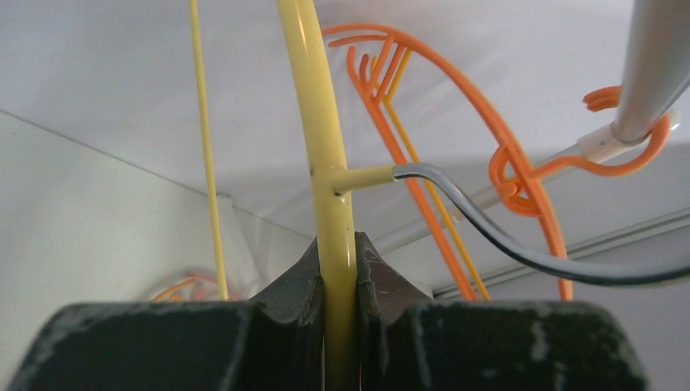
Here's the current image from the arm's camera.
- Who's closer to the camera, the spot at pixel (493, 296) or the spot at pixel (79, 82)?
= spot at pixel (79, 82)
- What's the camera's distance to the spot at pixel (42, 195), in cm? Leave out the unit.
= 42.7
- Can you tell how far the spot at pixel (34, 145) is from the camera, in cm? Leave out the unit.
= 44.4
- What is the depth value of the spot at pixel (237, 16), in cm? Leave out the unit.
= 35.0
